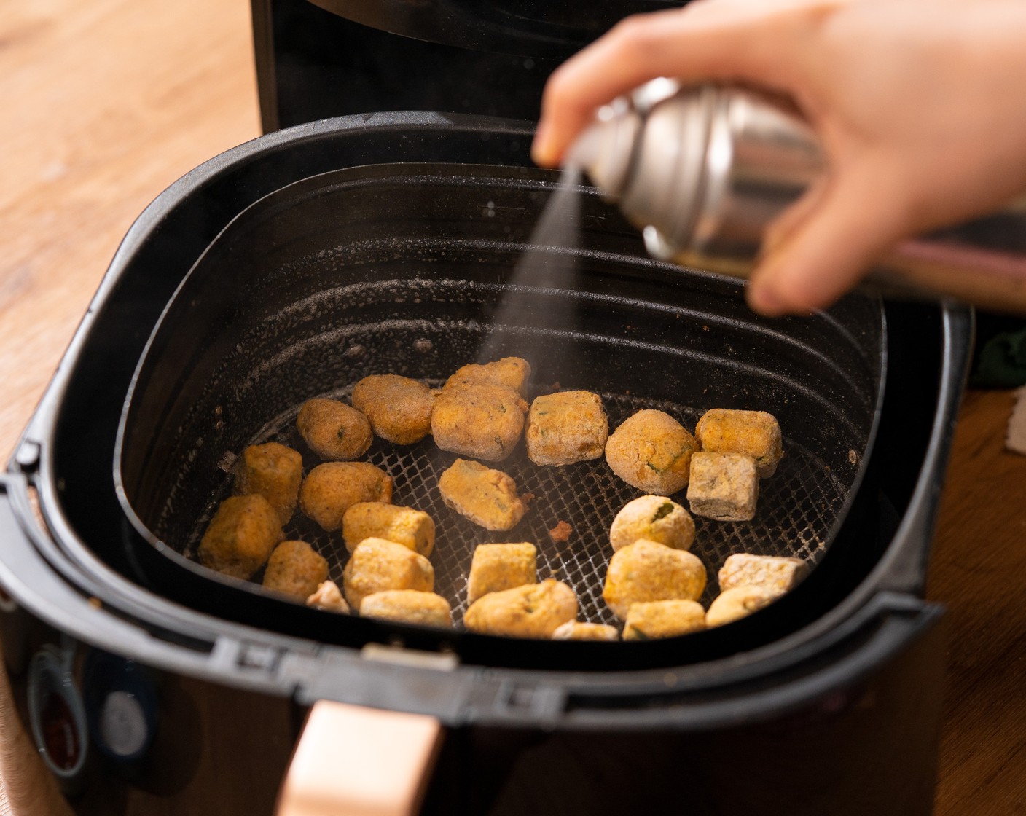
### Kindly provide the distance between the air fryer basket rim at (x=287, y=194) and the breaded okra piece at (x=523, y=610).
13.0cm.

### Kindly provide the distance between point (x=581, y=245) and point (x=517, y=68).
6.4cm.

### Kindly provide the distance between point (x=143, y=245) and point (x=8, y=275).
19.4cm.

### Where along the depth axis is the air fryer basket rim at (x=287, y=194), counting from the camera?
43.6cm.

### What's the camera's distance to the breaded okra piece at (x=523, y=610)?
40.7cm.

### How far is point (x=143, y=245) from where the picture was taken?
40.8cm.

